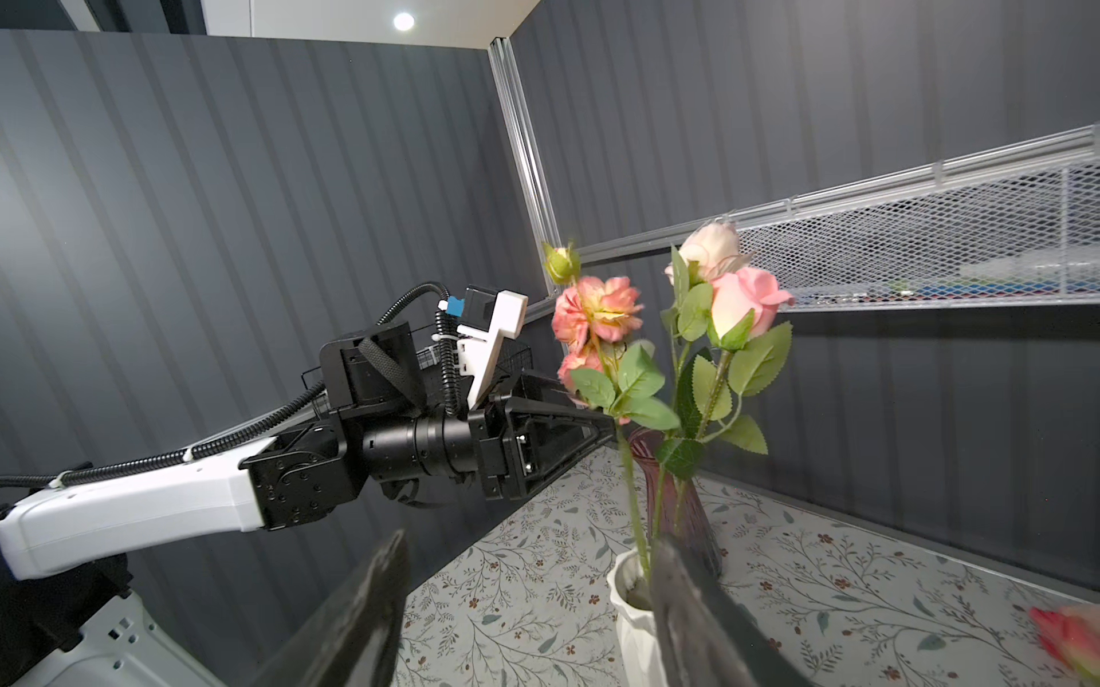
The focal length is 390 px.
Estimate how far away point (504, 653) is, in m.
0.556
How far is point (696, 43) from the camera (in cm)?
57.3
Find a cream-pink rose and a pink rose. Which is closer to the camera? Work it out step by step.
Cream-pink rose: pixel (746, 289), depth ≈ 27.1 cm
Pink rose: pixel (609, 301), depth ≈ 31.4 cm
Depths: 27.1 < 31.4
Closer: cream-pink rose
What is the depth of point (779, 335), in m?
0.274
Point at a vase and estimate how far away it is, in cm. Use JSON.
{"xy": [696, 535], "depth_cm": 54.1}
